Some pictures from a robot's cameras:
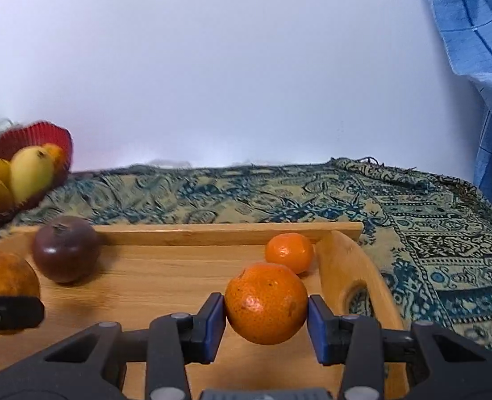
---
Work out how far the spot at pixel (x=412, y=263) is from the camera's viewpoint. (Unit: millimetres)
268 millimeters

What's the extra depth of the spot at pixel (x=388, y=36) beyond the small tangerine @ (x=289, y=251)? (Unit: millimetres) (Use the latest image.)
269 millimeters

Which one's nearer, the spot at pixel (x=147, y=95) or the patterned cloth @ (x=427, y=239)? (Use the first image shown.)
The patterned cloth @ (x=427, y=239)

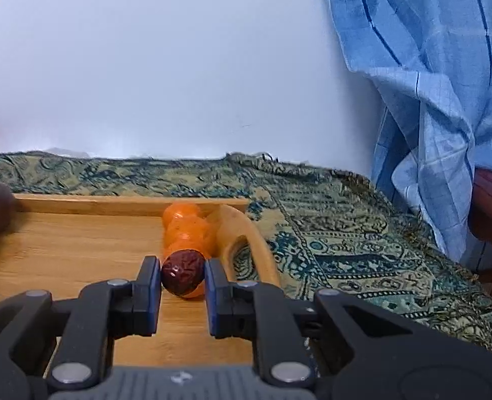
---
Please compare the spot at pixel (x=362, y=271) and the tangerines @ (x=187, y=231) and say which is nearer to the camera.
The tangerines @ (x=187, y=231)

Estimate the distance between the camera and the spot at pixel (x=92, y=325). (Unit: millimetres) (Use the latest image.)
72 millimeters

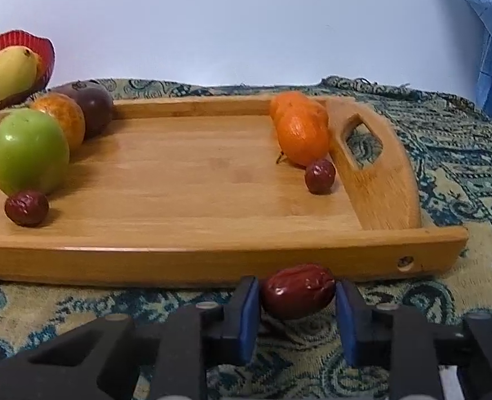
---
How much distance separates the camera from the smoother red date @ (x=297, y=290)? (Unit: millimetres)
144 millimeters

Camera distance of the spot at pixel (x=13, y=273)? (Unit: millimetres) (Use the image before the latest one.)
255 millimeters

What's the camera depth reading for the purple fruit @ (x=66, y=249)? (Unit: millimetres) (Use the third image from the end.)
248 millimeters

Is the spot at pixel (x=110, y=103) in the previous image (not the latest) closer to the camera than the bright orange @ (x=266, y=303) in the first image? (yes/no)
No

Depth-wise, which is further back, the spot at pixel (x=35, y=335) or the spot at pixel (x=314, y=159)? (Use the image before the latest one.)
The spot at pixel (x=314, y=159)

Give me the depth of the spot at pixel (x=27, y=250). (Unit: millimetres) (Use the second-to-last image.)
284 millimeters

